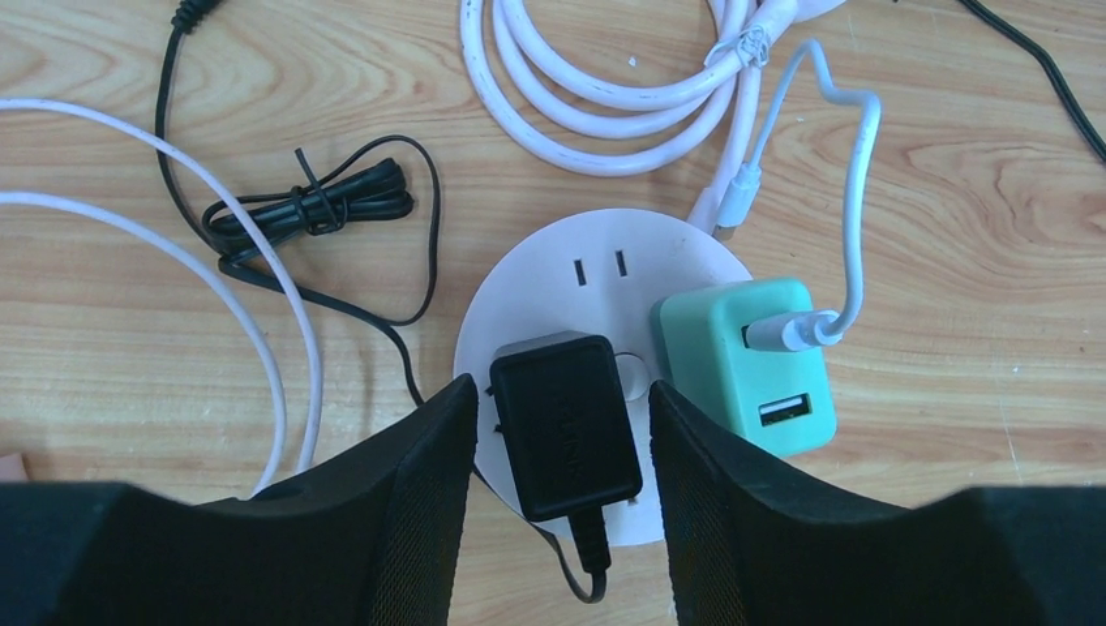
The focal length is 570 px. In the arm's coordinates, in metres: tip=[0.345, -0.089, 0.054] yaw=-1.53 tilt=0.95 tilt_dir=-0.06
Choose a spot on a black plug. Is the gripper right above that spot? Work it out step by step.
Black plug: pixel (554, 372)
Going straight down, the gripper lands at: (560, 388)
Gap right in the picture ≈ -0.006 m
Gap up in the picture ≈ 0.005 m
Picture right, in the arm's axes = (cos(yaw), sin(yaw)) = (cos(-1.53), sin(-1.53)) = (0.041, -0.999)
Picture up, in the arm's axes = (-sin(yaw), cos(yaw)) = (0.999, 0.041)
Move = gap right × picture right + gap up × picture up = -0.006 × (0.041, -0.999) + 0.005 × (0.999, 0.041) = (0.005, 0.006) m
Goal = tip + move = (0.345, -0.089) + (0.005, 0.006) = (0.350, -0.083) m
Distance to move = √(0.005² + 0.006²) = 0.008 m
Lined up (within 0.02 m)? 0.008 < 0.02, so yes
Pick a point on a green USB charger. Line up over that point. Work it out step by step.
Green USB charger: pixel (758, 390)
Going straight down, the gripper lands at: (560, 388)
Gap right in the picture ≈ 0.040 m
Gap up in the picture ≈ 0.001 m
Picture right, in the arm's axes = (cos(yaw), sin(yaw)) = (cos(-1.53), sin(-1.53)) = (0.041, -0.999)
Picture up, in the arm's axes = (-sin(yaw), cos(yaw)) = (0.999, 0.041)
Move = gap right × picture right + gap up × picture up = 0.040 × (0.041, -0.999) + 0.001 × (0.999, 0.041) = (0.003, -0.040) m
Goal = tip + move = (0.345, -0.089) + (0.003, -0.040) = (0.348, -0.129) m
Distance to move = √(0.003² + (-0.040)²) = 0.040 m
Lined up already (within 0.02 m)? 0.040 ≥ 0.02, so no
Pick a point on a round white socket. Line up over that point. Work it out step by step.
Round white socket: pixel (582, 279)
Going straight down, the gripper lands at: (560, 388)
Gap right in the picture ≈ 0.007 m
Gap up in the picture ≈ 0.031 m
Picture right, in the arm's axes = (cos(yaw), sin(yaw)) = (cos(-1.53), sin(-1.53)) = (0.041, -0.999)
Picture up, in the arm's axes = (-sin(yaw), cos(yaw)) = (0.999, 0.041)
Move = gap right × picture right + gap up × picture up = 0.007 × (0.041, -0.999) + 0.031 × (0.999, 0.041) = (0.031, -0.006) m
Goal = tip + move = (0.345, -0.089) + (0.031, -0.006) = (0.376, -0.095) m
Distance to move = √(0.031² + (-0.006)²) = 0.032 m
Lined up already (within 0.02 m)? 0.032 ≥ 0.02, so no
